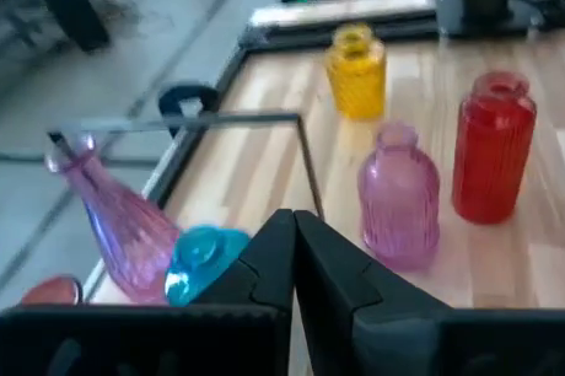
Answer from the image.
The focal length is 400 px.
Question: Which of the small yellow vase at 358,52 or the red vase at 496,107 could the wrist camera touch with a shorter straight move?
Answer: The red vase

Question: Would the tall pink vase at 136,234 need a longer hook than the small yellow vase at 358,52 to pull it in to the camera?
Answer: No

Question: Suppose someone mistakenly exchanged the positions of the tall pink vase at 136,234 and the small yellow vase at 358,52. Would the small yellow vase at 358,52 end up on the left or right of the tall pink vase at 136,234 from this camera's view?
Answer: Left

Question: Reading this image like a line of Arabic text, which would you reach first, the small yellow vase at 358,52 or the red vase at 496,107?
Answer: The red vase

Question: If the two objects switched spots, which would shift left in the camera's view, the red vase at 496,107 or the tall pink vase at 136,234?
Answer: The red vase

